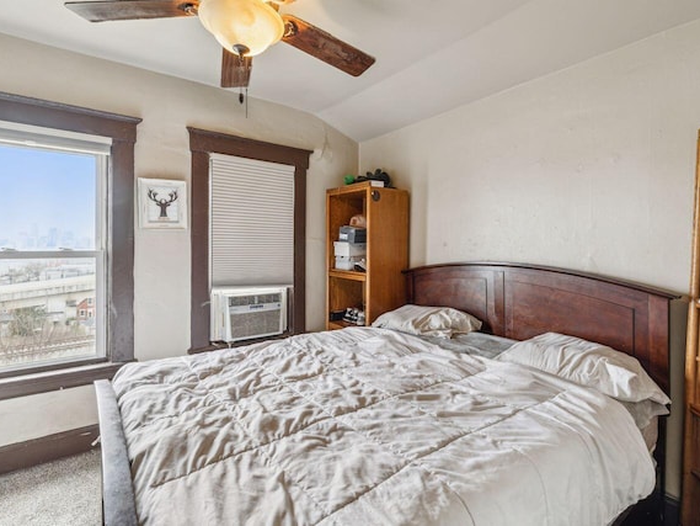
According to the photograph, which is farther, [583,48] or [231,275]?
[231,275]

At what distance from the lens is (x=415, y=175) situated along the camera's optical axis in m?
3.32

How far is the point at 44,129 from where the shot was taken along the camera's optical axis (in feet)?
7.49

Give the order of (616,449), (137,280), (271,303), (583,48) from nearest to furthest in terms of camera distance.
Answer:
(616,449), (583,48), (137,280), (271,303)

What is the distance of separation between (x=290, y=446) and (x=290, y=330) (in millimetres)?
2295

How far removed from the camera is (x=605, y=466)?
1.26 metres

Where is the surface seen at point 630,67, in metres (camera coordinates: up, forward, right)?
(1.06, 2.06, 1.52)

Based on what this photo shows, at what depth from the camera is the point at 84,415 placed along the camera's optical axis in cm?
244

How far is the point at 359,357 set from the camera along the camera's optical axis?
200cm

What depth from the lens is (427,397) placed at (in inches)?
59.2

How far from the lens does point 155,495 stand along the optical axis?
2.96ft

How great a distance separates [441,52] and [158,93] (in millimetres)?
2009

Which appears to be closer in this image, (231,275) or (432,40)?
(432,40)

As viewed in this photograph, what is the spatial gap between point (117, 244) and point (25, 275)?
553mm

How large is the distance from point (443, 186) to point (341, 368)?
6.16ft

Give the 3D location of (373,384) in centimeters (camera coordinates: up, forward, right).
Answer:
(-53, 161, 10)

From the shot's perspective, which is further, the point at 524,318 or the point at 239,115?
the point at 239,115

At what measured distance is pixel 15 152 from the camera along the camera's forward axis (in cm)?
229

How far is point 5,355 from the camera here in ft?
7.49

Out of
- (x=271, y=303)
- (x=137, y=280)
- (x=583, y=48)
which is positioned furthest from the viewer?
(x=271, y=303)

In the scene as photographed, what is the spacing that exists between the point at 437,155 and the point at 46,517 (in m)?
3.39

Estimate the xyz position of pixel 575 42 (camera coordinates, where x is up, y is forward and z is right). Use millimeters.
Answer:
(1237, 2121, 1263)

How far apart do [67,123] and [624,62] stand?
3338 millimetres
